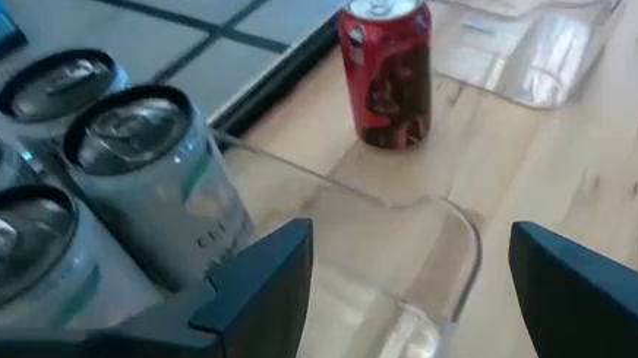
### Can you tell if the point at 19,5 is more than 140 centimetres away from the camera?
yes

### what depth is the point at 144,53 at
[cm]
212 centimetres

### Compute the norm of the vector from the point at 19,5 to the point at 27,8. [cm]
7 centimetres

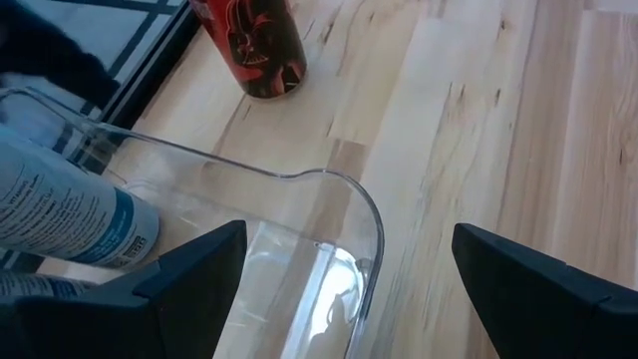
### Can you tell if the point at 356,247 is more than 16 centimetres away from the camera?
yes

### what depth is the point at 407,252 at
[cm]
22 centimetres

### Compute the norm of the vector from the point at 356,247 to the point at 380,125. [cm]
10 centimetres

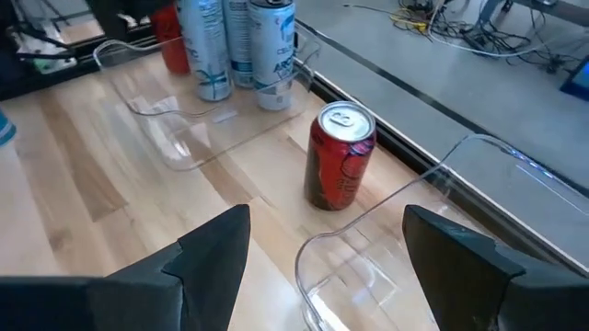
### Can you tell if the point at 307,94 is more than 80 centimetres away from the camera?
no

### what depth is the point at 249,158 at
[cm]
41 centimetres

### Compute the norm of the vector from the point at 511,30 to the point at 307,94. [cm]
279 centimetres

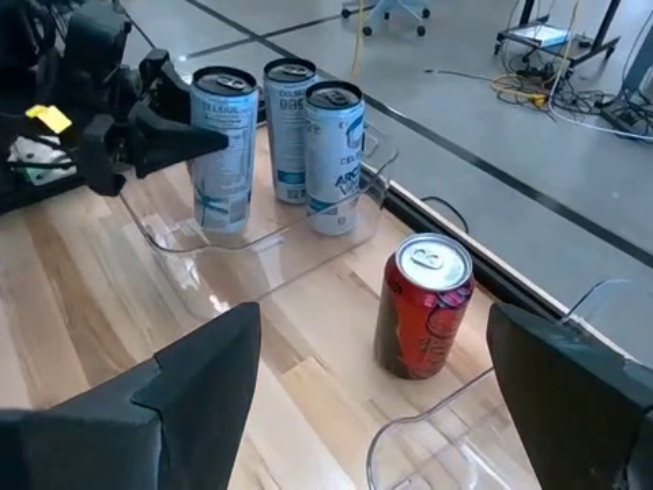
### Can you tell if the point at 402,377 is more than 26 centimetres away from the camera?
yes

### what depth is the point at 176,426 at
[cm]
6 centimetres

### Compute the norm of the vector from the point at 325,40 to the point at 402,377. [cm]
315 centimetres

